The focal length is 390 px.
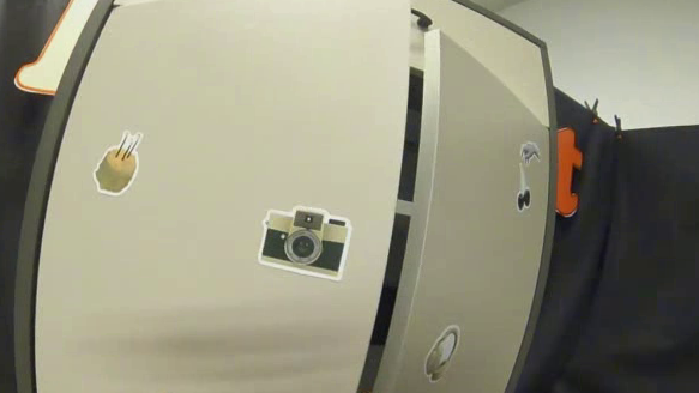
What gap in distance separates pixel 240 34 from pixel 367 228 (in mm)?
172

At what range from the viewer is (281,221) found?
21.4cm

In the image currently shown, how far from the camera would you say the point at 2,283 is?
1.332 ft

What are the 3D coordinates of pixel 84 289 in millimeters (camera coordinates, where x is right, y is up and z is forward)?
(-179, -70, 208)

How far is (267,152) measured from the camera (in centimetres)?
22.2

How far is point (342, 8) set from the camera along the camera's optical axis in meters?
0.238

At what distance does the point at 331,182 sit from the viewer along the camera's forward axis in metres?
0.217

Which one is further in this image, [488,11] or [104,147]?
[488,11]

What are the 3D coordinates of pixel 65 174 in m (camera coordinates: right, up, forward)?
(-0.203, 0.024, 0.222)

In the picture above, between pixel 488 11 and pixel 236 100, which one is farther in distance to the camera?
pixel 488 11

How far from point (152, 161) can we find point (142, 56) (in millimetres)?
99

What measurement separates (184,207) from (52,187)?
117 millimetres

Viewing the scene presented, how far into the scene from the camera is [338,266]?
0.209 meters

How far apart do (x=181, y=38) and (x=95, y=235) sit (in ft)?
0.565

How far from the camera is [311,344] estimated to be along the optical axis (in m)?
0.201

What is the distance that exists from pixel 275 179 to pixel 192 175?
0.053m

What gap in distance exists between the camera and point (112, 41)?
9.56 inches

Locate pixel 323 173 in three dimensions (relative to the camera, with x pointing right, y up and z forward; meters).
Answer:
(-0.015, 0.015, 0.218)

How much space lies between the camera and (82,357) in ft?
0.653

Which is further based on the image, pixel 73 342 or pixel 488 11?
pixel 488 11

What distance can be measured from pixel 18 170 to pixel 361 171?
56.5cm
